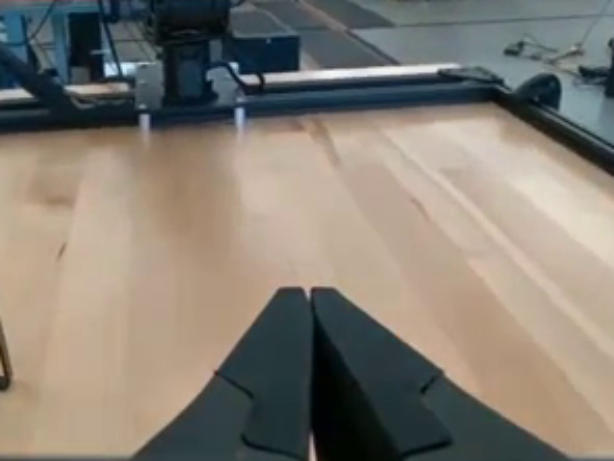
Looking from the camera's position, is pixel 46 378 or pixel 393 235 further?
pixel 393 235

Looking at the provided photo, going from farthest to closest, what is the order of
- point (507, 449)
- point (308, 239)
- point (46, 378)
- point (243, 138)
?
point (243, 138) → point (308, 239) → point (46, 378) → point (507, 449)

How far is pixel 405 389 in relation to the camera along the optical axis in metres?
0.076

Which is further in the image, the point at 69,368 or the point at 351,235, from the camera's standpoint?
the point at 351,235

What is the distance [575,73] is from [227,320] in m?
4.195

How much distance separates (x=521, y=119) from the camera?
30.94 inches

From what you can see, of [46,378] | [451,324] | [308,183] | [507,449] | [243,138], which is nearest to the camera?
[507,449]

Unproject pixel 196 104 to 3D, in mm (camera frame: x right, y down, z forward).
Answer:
(-128, -143, 761)

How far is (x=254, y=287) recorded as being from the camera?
1.528 feet

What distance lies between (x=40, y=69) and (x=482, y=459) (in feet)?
2.477

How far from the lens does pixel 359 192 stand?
60.7 cm

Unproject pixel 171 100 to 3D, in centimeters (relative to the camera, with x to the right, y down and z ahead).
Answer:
(-15.6, -14.8, 75.7)

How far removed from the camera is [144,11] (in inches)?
28.09

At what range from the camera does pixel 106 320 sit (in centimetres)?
42.4

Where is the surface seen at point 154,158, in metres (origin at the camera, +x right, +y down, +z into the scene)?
(-0.154, -0.072, 0.666)

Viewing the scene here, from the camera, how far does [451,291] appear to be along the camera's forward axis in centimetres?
46.9

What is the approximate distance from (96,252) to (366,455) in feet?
1.497

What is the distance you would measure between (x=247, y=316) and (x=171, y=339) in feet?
0.174

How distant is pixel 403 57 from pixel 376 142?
3760 millimetres

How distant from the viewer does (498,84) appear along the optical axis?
84.9 centimetres

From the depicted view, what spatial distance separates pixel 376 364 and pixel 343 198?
20.36 inches

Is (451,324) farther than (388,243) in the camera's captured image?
No

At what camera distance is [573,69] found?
4201mm
